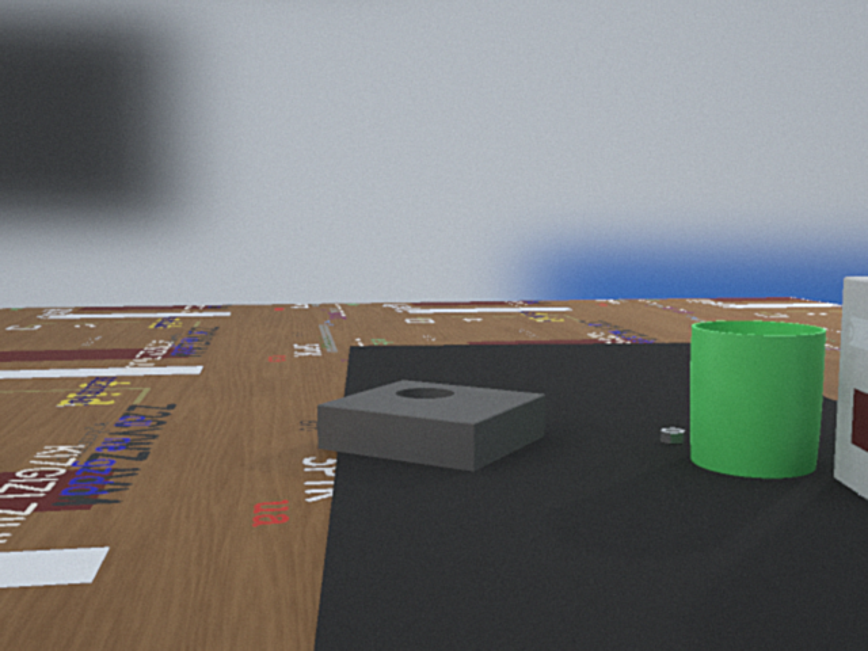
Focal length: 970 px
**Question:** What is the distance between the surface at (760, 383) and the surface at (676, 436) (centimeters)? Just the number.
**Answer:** 6.7

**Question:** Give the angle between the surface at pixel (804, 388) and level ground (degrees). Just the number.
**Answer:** 89

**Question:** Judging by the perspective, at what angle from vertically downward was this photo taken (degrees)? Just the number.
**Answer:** 83

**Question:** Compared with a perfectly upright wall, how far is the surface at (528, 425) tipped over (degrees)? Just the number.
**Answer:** 0

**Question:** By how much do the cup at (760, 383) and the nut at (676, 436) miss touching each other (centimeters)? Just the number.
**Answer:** 1.3

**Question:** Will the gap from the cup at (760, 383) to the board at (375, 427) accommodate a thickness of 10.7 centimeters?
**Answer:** no

